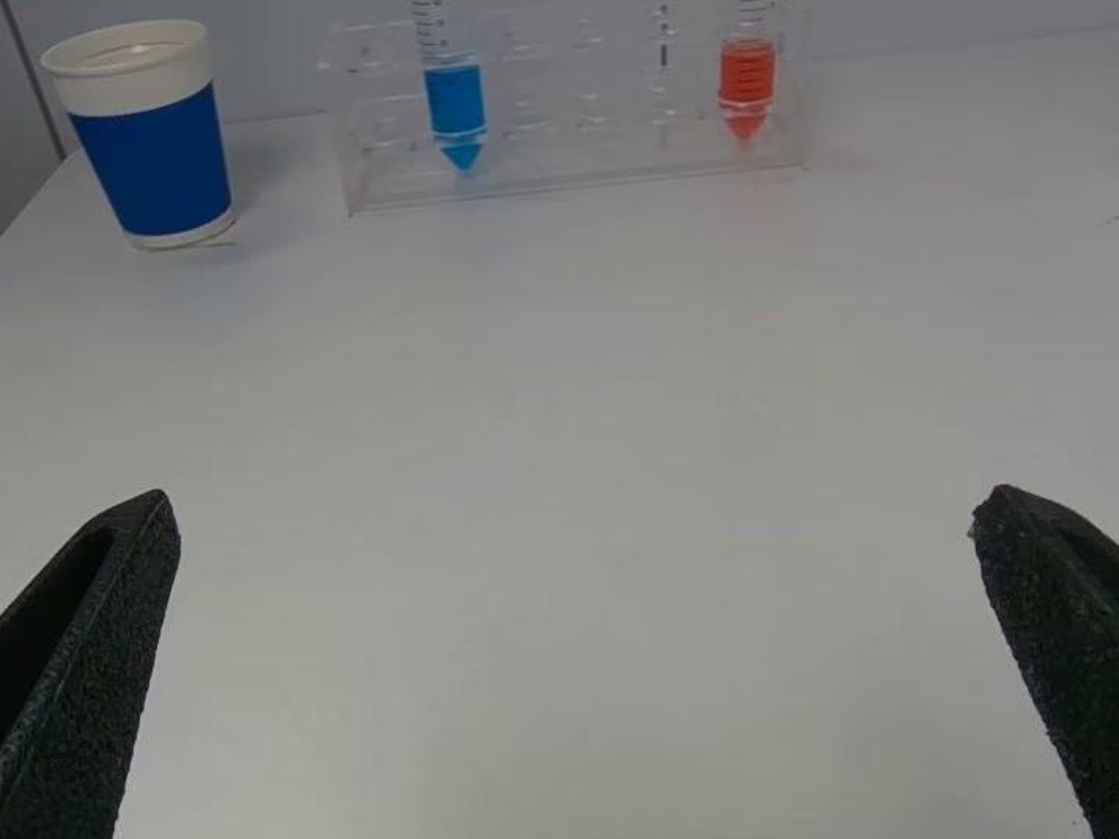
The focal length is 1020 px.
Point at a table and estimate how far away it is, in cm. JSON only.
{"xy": [515, 650], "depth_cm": 29.0}
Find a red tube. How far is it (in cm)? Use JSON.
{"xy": [745, 74], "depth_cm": 49.6}
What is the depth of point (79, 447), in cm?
39.6
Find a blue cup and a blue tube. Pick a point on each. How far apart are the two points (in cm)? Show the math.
Blue cup: pixel (145, 134), depth ~ 48.5 cm
Blue tube: pixel (455, 112), depth ~ 53.0 cm
Gap in the image plane ~ 15.0 cm
Depth gap = 53.0 - 48.5 = 4.5 cm
Total distance = sqrt(gap in the image plane**2 + depth gap**2) = sqrt(15.0**2 + 4.5**2) = 15.7 cm
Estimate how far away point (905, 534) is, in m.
0.308
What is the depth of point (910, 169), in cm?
50.5
